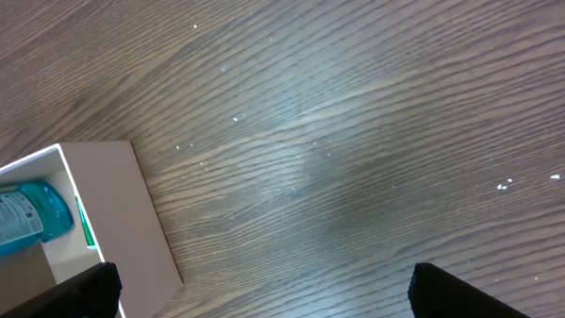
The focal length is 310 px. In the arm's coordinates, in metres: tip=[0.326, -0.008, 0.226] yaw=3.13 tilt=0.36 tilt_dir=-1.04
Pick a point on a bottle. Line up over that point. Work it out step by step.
Bottle: pixel (8, 222)
Going straight down, the gripper lands at: (305, 176)
Offset right in the image ≈ -0.307 m
Offset up in the image ≈ -0.050 m
Image right, in the arm's axes = (cos(yaw), sin(yaw)) = (cos(3.13), sin(3.13)) = (-1.000, 0.012)
Image up, in the arm's axes = (-sin(yaw), cos(yaw)) = (-0.012, -1.000)
Move = offset right × image right + offset up × image up = -0.307 × (-1.000, 0.012) + (-0.050) × (-0.012, -1.000) = (0.308, 0.046) m
Goal = tip + move = (0.326, -0.008) + (0.308, 0.046) = (0.634, 0.038) m
Length of the move = √(0.308² + 0.046²) = 0.311 m
Lined up already (within 0.02 m)? 0.311 ≥ 0.02, so no
